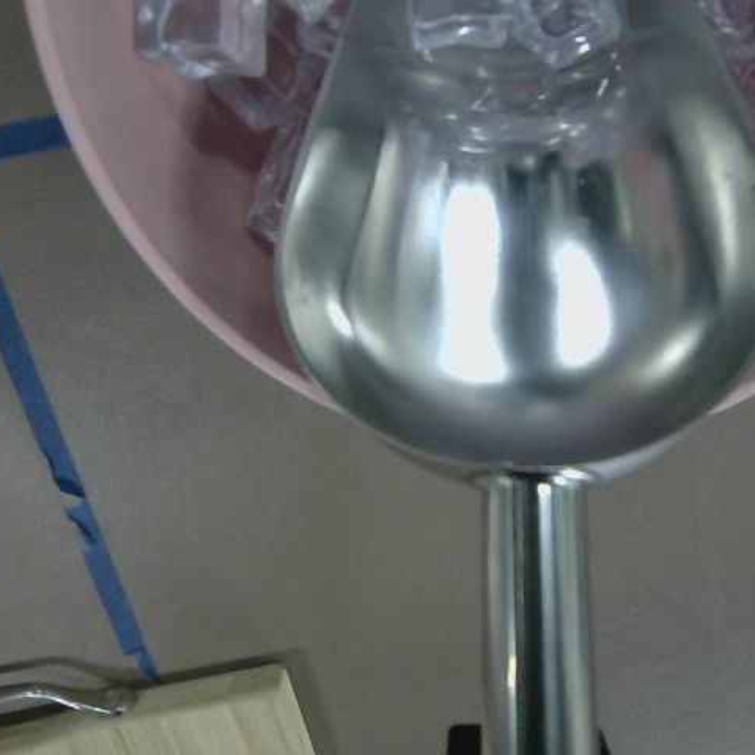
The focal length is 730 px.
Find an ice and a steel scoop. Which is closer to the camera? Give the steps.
Ice: at (202, 38), depth ≈ 16.6 cm
Steel scoop: at (530, 282), depth ≈ 12.9 cm
Compare the depths: 12.9 < 16.6
Closer to the camera: steel scoop
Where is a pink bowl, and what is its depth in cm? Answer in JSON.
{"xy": [170, 161], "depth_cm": 17.0}
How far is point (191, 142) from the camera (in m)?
0.177
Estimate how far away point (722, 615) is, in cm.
30.7
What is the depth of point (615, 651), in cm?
31.0
